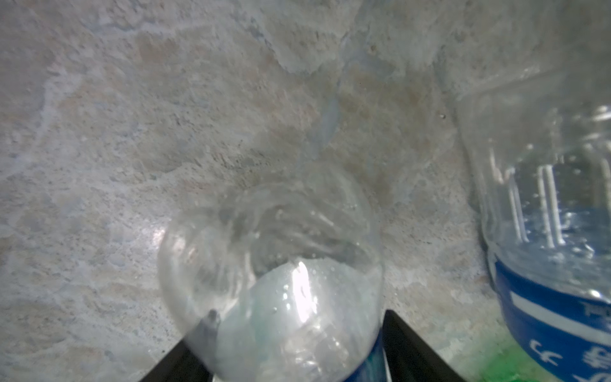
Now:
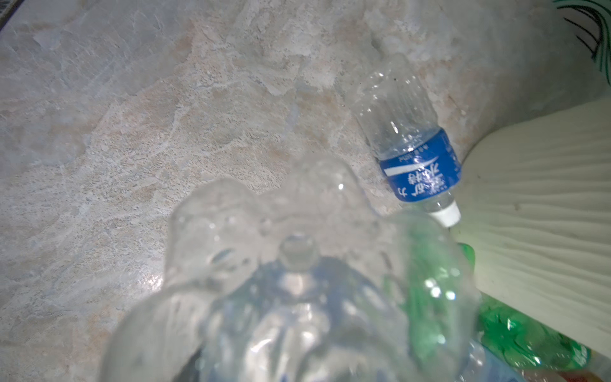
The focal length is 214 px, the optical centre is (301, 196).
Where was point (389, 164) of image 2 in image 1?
[538, 295]
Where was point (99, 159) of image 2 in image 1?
out of view
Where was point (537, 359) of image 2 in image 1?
out of view
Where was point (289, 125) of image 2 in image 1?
[313, 146]
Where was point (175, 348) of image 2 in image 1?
moved
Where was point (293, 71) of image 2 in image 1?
[344, 15]
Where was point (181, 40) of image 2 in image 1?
out of view
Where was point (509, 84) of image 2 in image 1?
out of view
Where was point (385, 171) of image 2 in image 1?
[513, 296]
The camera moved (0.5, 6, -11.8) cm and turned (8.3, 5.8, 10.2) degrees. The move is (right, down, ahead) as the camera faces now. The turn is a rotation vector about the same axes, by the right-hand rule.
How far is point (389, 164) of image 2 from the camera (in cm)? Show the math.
Match in image 1: (538, 295)
Lens distortion: small, but non-square pixels can throw off triangulation
Depth by eye ≈ 20.4 cm
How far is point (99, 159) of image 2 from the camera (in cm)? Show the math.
Match in image 1: out of view, so can't triangulate
Depth by eye ≈ 17.9 cm
